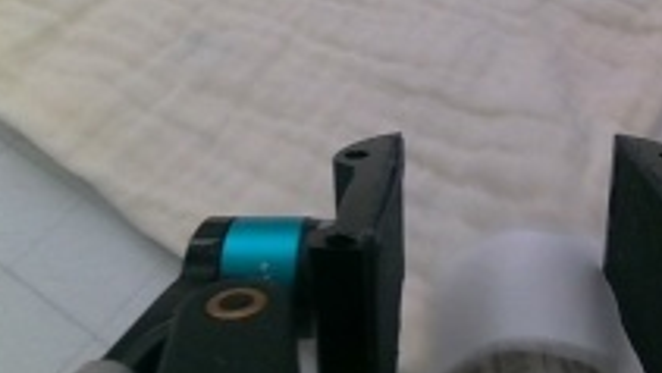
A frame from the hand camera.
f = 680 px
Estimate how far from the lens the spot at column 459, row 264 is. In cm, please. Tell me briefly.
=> The camera sees the spot at column 459, row 264 at a depth of 12.4 centimetres.
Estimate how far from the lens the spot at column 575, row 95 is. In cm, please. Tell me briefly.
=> The camera sees the spot at column 575, row 95 at a depth of 15.6 centimetres.
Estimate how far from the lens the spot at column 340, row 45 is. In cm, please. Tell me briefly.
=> The camera sees the spot at column 340, row 45 at a depth of 16.9 centimetres.
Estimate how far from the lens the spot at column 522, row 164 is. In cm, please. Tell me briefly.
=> The camera sees the spot at column 522, row 164 at a depth of 14.6 centimetres.
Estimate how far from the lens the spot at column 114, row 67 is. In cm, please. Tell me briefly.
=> The camera sees the spot at column 114, row 67 at a depth of 16.9 centimetres.
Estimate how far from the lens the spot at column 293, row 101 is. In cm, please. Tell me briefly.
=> The camera sees the spot at column 293, row 101 at a depth of 16.0 centimetres.
